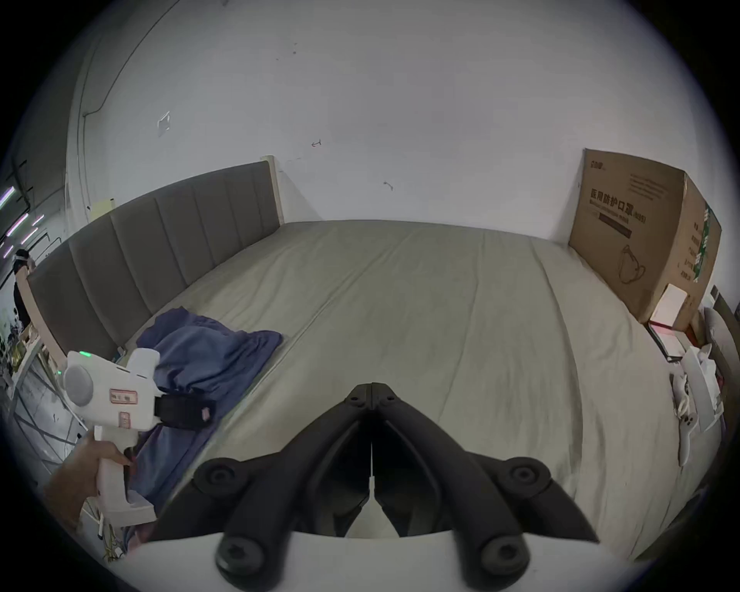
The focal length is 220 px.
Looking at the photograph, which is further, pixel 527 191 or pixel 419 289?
pixel 527 191

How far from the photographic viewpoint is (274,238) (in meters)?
0.868

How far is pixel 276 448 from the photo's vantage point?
0.213 metres

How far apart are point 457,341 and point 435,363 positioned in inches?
2.53

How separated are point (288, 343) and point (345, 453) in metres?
0.329

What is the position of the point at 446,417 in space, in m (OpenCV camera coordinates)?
(0.098, 0.155, 0.243)

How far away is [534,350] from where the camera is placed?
0.311 metres

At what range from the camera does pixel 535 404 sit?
9.08 inches

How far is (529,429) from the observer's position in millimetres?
204

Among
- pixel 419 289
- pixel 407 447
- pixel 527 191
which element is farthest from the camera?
pixel 527 191

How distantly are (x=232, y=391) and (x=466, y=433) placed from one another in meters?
0.338

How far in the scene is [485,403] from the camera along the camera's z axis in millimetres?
250

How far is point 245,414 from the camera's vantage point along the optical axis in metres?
0.248

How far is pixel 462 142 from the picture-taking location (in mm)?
697

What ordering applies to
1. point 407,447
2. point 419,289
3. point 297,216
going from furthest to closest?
point 297,216 → point 419,289 → point 407,447

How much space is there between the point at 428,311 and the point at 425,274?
14.8 cm

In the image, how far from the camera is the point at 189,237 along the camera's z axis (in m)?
0.561

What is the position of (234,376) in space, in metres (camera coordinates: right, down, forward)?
(-0.221, 0.130, 0.299)

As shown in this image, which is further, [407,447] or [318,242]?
[318,242]

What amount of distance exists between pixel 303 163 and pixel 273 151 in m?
0.199

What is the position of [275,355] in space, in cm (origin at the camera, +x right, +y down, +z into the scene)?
(-16.0, 10.0, 34.1)

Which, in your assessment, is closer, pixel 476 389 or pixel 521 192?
pixel 476 389

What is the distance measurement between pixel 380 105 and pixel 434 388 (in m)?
1.006
